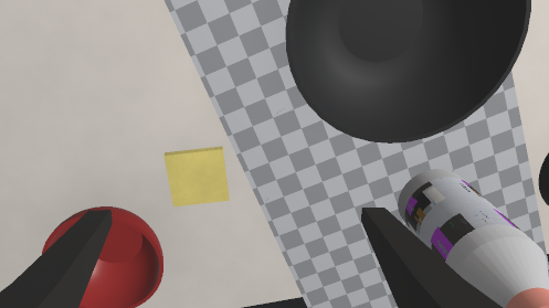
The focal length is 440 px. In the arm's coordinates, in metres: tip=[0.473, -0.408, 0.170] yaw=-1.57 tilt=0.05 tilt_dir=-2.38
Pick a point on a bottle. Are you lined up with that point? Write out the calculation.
Bottle: at (483, 247)
Where the gripper would land: (225, 75)
Gap right in the picture ≈ 0.154 m
Gap up in the picture ≈ -0.088 m
Picture right, in the arm's axes = (cos(yaw), sin(yaw)) = (cos(-1.57), sin(-1.57)) = (0.001, -1.000)
Picture up, in the arm's axes = (-sin(yaw), cos(yaw)) = (1.000, 0.001)
Move = gap right × picture right + gap up × picture up = 0.154 × (0.001, -1.000) + (-0.088) × (1.000, 0.001) = (-0.088, -0.154) m
Target = tip + move = (0.473, -0.408) + (-0.088, -0.154) = (0.385, -0.562) m
Length of the move = √((-0.088)² + (-0.154)²) = 0.177 m
Lined up (within 0.02 m)? 0.177 ≥ 0.02, so no
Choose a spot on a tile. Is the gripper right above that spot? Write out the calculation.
Tile: at (197, 176)
Where the gripper would land: (225, 75)
Gap right in the picture ≈ -0.024 m
Gap up in the picture ≈ -0.081 m
Picture right, in the arm's axes = (cos(yaw), sin(yaw)) = (cos(-1.57), sin(-1.57)) = (0.001, -1.000)
Picture up, in the arm's axes = (-sin(yaw), cos(yaw)) = (1.000, 0.001)
Move = gap right × picture right + gap up × picture up = -0.024 × (0.001, -1.000) + (-0.081) × (1.000, 0.001) = (-0.081, 0.024) m
Target = tip + move = (0.473, -0.408) + (-0.081, 0.024) = (0.392, -0.384) m
Length of the move = √((-0.081)² + 0.024²) = 0.084 m
Lined up (within 0.02 m)? 0.084 ≥ 0.02, so no
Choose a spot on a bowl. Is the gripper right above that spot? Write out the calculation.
Bowl: at (406, 29)
Where the gripper would land: (225, 75)
Gap right in the picture ≈ 0.129 m
Gap up in the picture ≈ 0.031 m
Picture right, in the arm's axes = (cos(yaw), sin(yaw)) = (cos(-1.57), sin(-1.57)) = (0.001, -1.000)
Picture up, in the arm's axes = (-sin(yaw), cos(yaw)) = (1.000, 0.001)
Move = gap right × picture right + gap up × picture up = 0.129 × (0.001, -1.000) + 0.031 × (1.000, 0.001) = (0.031, -0.129) m
Target = tip + move = (0.473, -0.408) + (0.031, -0.129) = (0.504, -0.537) m
Length of the move = √(0.031² + (-0.129)²) = 0.133 m
Lined up (within 0.02 m)? 0.133 ≥ 0.02, so no
